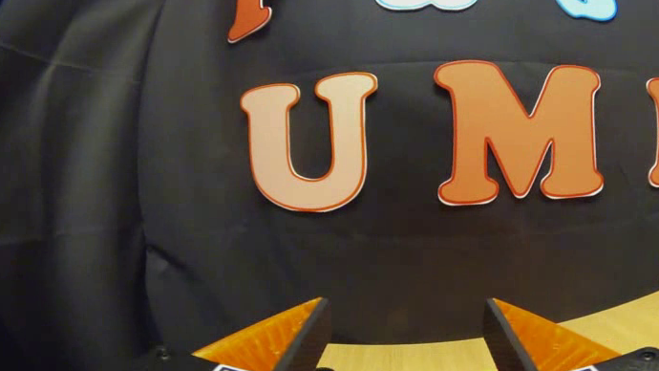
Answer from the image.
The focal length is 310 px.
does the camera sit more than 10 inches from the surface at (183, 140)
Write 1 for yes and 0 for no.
1

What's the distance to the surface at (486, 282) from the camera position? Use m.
The camera is 0.593 metres from the surface at (486, 282).

